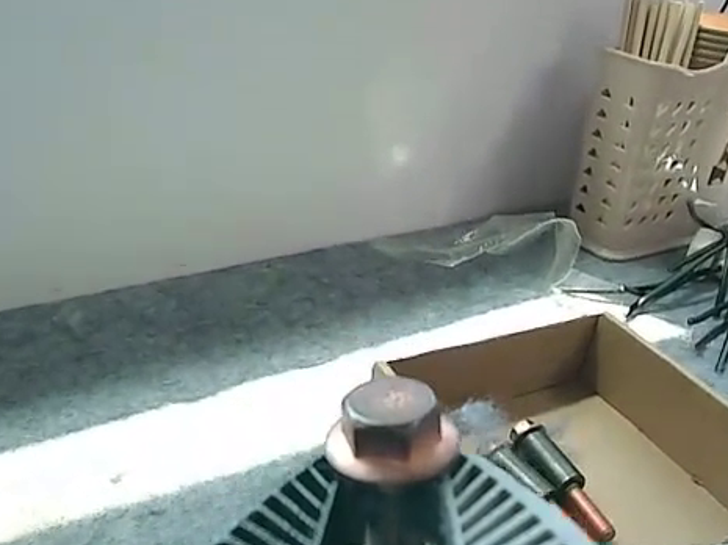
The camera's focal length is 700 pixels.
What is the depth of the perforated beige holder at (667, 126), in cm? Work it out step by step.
Physical span ≈ 15.3 cm
Edge pixels: (651, 253), (688, 69)
Span in pixels = √((688 − 651)² + (253 − 69)²) = 188 px
Depth = focal length × physical span / span in pixels = 700 × 15.3 / 188 = 57.0 cm
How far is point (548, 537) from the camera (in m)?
0.092
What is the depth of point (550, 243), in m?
0.598
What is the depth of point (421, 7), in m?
0.497
